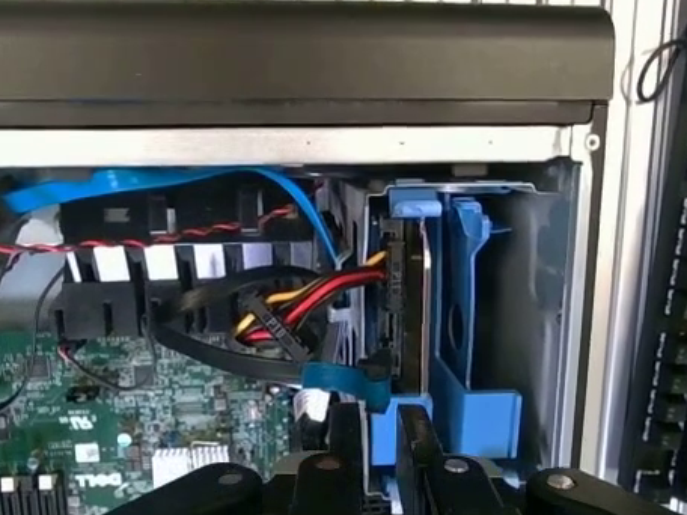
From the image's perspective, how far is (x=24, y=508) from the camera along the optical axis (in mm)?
343

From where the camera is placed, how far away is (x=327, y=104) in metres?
0.18

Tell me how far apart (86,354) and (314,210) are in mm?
182

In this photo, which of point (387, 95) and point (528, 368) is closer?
point (387, 95)

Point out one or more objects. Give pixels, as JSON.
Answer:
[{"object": "disk", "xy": [384, 422]}]

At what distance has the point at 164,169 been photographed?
18.7 centimetres

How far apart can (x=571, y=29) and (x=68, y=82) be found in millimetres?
150

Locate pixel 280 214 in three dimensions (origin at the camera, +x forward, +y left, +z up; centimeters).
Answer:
(24.7, 2.6, 1.8)

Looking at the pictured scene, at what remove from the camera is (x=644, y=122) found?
0.37 metres

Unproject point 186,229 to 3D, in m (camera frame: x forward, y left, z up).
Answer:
(0.243, 0.065, 0.011)

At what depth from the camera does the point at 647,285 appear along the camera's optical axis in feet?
1.30

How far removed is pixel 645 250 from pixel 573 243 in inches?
8.97

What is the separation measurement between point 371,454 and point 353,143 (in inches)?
4.49

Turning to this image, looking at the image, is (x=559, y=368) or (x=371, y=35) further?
(x=559, y=368)

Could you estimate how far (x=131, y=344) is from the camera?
13.32 inches

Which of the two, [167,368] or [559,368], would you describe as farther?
[167,368]

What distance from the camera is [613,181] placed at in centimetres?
37.8

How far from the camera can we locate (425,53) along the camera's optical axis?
0.579 feet
